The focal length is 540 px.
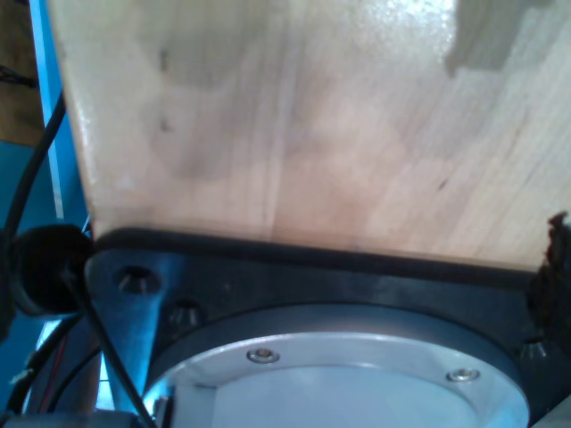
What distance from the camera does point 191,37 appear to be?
9.6cm

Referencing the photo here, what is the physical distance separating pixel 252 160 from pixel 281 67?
0.076 feet

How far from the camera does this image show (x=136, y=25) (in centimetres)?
9.5

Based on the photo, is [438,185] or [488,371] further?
[488,371]

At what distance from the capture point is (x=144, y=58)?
9.9 cm

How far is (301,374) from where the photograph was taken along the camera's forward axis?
0.458 feet

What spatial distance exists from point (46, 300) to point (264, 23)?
0.092 metres

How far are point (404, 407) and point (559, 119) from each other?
0.251 feet

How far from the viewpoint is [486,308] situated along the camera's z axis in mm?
142

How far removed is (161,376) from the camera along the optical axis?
15.0 centimetres

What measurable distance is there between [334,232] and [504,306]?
1.95 inches

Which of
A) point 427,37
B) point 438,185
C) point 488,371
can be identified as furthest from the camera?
point 488,371

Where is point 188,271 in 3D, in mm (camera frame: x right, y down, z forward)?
(-23, 13, 135)

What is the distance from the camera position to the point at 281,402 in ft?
0.445

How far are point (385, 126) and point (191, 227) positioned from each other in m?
0.053

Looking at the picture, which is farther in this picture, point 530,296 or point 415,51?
point 530,296

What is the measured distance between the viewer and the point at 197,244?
133 millimetres

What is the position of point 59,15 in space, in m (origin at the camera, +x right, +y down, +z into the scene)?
(-0.038, -0.035, 0.094)

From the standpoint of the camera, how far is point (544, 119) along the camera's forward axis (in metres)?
0.106

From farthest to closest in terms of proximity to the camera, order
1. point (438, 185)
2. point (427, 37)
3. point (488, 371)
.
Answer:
point (488, 371), point (438, 185), point (427, 37)

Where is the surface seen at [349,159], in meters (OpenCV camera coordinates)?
(0.014, -0.012, 0.115)

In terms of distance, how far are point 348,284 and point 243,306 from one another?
1.11 inches

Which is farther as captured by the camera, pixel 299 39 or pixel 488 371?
pixel 488 371
